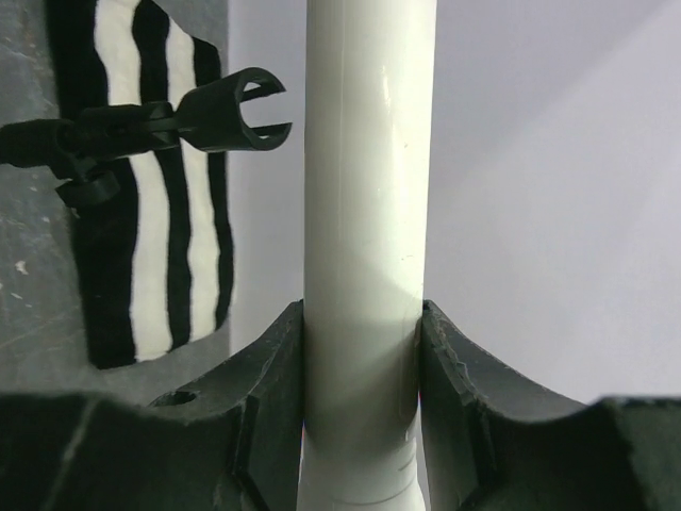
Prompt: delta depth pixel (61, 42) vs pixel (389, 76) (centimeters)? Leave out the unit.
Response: 30.3

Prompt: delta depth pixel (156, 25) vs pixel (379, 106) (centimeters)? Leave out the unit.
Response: 41.1

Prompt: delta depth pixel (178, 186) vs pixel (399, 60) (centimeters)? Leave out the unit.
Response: 42.3

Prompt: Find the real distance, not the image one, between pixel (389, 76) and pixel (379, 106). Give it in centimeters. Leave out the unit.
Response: 0.7

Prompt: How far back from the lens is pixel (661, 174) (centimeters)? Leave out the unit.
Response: 61.4

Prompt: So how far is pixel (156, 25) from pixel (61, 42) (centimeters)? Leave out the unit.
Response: 13.5

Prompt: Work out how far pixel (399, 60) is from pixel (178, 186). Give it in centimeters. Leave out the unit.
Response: 46.7

